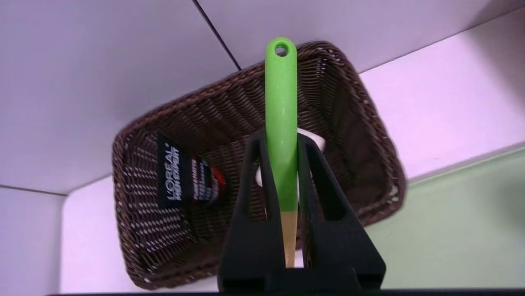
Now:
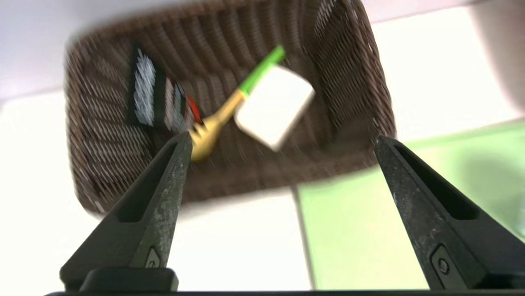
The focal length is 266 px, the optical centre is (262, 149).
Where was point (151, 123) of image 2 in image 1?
[178, 197]
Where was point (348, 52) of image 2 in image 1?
[346, 104]
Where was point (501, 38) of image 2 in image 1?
[508, 57]
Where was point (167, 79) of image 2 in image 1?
[190, 155]
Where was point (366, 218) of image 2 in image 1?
[401, 262]
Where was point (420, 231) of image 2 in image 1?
on the gripper
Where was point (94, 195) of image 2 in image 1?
[138, 267]
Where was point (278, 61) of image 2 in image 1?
hidden
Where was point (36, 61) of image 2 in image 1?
[91, 153]
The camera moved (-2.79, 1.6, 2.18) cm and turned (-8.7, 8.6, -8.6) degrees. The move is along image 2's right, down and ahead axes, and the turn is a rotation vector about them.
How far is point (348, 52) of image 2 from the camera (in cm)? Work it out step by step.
In image 1: (346, 104)
Lens distortion: small
Corrected for the turn = (346, 104) rotated by (8.7, -8.6, 8.6) degrees = (315, 74)
Shift in x = 315 - 348 = -33 px
Pixels from centre = 315 - 262 = 53 px
Depth = (focal length * move right - pixels from centre * move ahead) / shift = (266 * (-2.79) - 53 * 2.18) / (-33) = (-742.14 - 115.54) / (-33) = -857.68 / (-33) = 26.0 cm
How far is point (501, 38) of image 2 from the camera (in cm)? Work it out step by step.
In image 1: (508, 57)
Lens distortion: small
Corrected for the turn = (508, 57) rotated by (8.7, -8.6, 8.6) degrees = (465, 57)
Shift in x = 465 - 501 = -36 px
Pixels from centre = 465 - 262 = 203 px
Depth = (focal length * move right - pixels from centre * move ahead) / shift = (266 * (-2.79) - 203 * 2.18) / (-36) = (-742.14 - 442.54) / (-36) = -1184.68 / (-36) = 32.9 cm
